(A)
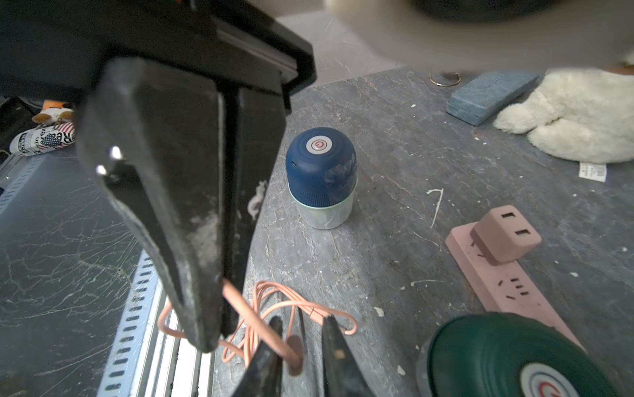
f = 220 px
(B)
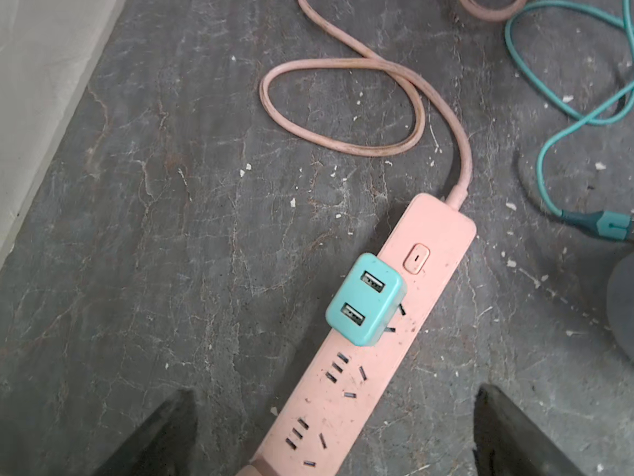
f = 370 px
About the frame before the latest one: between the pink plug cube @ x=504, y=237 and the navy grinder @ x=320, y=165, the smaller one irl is the pink plug cube.
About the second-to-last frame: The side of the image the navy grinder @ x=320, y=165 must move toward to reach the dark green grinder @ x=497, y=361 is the right.
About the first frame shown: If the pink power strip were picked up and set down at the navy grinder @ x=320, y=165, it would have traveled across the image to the left.
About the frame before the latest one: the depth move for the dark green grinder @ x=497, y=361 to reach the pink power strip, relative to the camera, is farther
